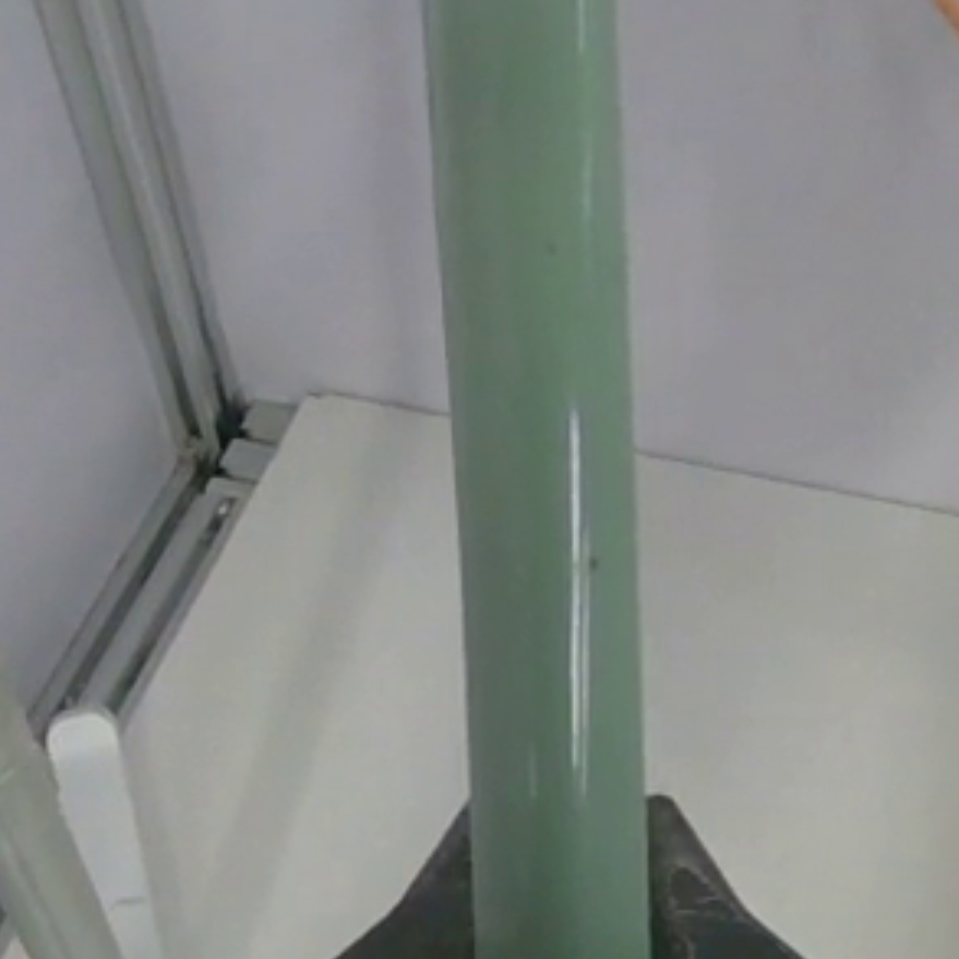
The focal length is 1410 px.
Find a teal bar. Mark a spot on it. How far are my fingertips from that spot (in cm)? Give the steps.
Where the fingertips would meet: at (578, 824), depth ≈ 14.9 cm
Teal bar: at (531, 453), depth ≈ 9.0 cm
Ahead = object depth - fingertip depth = 9.0 - 14.9 = -5.9 cm
Right of the fingertips ≈ -0.2 cm
Down from the fingertips ≈ -3.1 cm
Distance = √(ahead² + right² + down²) = √((-5.9)² + (-0.2)² + (-3.1)²) = 6.7 cm
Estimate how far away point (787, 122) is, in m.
0.58
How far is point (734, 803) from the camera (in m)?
0.62
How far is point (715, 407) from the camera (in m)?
0.71
